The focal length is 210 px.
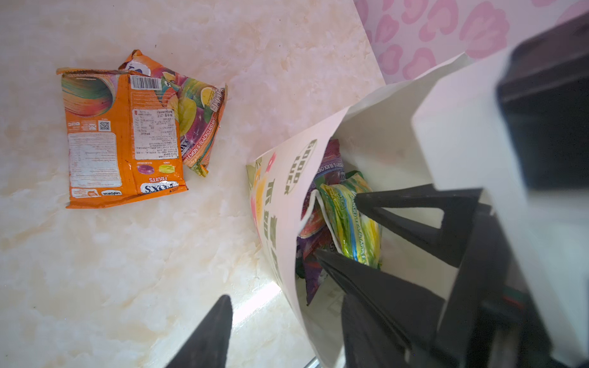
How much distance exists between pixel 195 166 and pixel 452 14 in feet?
1.773

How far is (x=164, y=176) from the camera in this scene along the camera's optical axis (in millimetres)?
270

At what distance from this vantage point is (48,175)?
0.811 ft

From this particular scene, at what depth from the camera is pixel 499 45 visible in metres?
0.395

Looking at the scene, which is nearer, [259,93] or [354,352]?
[354,352]

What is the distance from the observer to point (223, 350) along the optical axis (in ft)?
0.265

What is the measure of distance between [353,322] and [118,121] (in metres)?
0.312

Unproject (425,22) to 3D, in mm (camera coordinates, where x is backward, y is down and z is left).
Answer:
(-462, -317, -275)

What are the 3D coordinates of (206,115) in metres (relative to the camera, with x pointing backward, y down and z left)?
(-0.296, -0.090, 0.124)

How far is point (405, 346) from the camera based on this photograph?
0.087 meters

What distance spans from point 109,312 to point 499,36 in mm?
720

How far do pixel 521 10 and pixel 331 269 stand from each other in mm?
513

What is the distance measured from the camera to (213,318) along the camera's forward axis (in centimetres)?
7.7

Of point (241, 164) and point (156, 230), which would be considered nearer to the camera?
point (156, 230)

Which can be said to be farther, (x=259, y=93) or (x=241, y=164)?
(x=259, y=93)

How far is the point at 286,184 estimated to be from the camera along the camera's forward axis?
134 millimetres

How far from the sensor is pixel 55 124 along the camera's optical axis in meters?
0.255

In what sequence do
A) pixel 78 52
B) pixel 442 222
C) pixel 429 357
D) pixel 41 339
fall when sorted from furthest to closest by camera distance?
1. pixel 78 52
2. pixel 41 339
3. pixel 442 222
4. pixel 429 357

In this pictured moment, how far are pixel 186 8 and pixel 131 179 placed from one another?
27.4 centimetres

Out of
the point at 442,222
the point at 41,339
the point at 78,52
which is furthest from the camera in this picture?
the point at 78,52

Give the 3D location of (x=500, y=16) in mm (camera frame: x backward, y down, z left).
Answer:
(-381, -267, -349)

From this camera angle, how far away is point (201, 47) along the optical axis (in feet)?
1.124

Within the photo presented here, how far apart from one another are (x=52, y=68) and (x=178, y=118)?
16.8 centimetres
